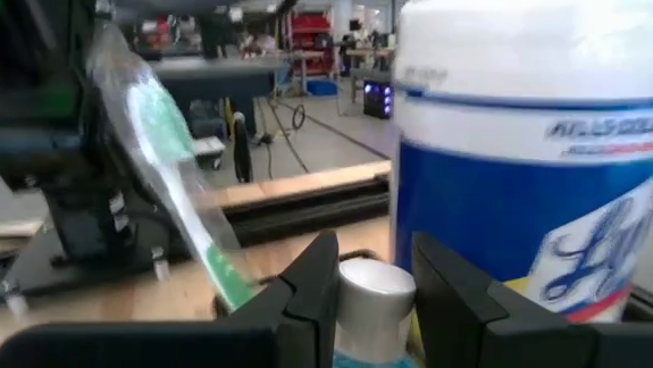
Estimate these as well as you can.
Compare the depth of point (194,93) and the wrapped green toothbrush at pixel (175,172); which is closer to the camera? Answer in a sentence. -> Of point (194,93) and the wrapped green toothbrush at pixel (175,172), nearest the camera position is the wrapped green toothbrush at pixel (175,172).
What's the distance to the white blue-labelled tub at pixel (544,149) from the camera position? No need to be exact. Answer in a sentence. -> The depth of the white blue-labelled tub at pixel (544,149) is 5 inches.
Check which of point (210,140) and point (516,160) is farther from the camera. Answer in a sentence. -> Of point (210,140) and point (516,160), the one sitting further away is point (210,140).
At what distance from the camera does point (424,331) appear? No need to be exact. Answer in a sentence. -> The distance between the lens and point (424,331) is 3 inches.
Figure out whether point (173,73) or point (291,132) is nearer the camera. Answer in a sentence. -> In this photo, of point (291,132) and point (173,73), the one closer to the camera is point (173,73).
